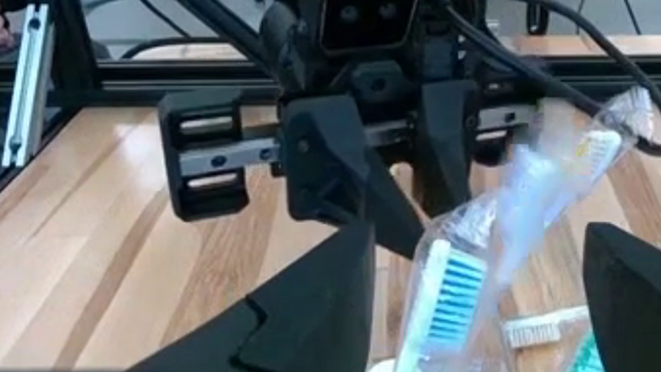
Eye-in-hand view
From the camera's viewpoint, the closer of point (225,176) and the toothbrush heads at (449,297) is the toothbrush heads at (449,297).
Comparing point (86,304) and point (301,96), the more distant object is point (86,304).
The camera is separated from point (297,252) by 44.9 cm.
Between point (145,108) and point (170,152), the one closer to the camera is point (170,152).
